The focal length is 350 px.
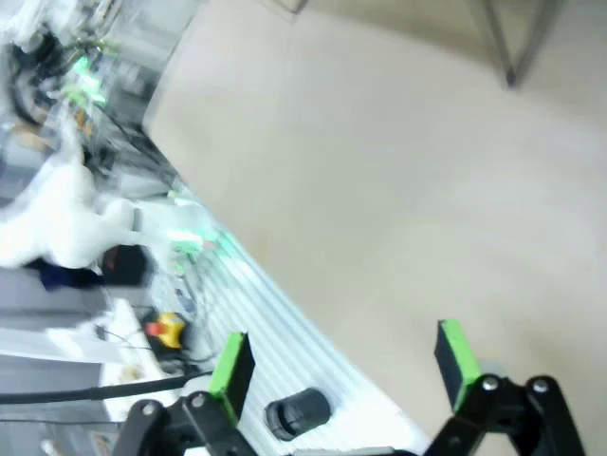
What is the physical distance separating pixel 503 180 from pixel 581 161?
0.296ft

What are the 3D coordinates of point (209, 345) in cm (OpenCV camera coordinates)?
(-21.8, 27.3, 82.6)

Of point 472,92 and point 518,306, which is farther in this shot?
point 472,92

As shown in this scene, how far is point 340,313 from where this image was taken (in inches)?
16.71

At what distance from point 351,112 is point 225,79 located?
0.328 meters

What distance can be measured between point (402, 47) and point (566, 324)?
1.214 feet

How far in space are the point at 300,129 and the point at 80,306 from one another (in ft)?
11.063

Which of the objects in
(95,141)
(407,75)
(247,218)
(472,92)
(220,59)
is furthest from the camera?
(95,141)

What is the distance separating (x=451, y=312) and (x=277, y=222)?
0.909 ft

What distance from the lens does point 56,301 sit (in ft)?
9.142

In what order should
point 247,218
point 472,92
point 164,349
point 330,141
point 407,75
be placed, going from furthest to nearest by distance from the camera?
point 164,349 > point 247,218 > point 330,141 > point 407,75 > point 472,92

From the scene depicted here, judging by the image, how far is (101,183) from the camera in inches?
79.73

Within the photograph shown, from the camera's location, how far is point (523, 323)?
0.917 ft

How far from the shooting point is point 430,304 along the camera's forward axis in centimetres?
34.8

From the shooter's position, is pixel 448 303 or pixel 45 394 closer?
pixel 448 303

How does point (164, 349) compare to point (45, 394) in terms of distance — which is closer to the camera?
point (45, 394)

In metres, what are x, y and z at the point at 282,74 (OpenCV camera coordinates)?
(-0.021, -0.264, 0.519)

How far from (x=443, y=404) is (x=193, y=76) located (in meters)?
0.791

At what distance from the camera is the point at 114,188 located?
2.074m

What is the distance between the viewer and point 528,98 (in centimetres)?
28.0

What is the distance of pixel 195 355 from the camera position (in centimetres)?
85.4

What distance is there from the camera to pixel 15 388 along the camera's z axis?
5.794 ft

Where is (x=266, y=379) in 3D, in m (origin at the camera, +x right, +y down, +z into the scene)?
(-0.062, 0.303, 0.692)
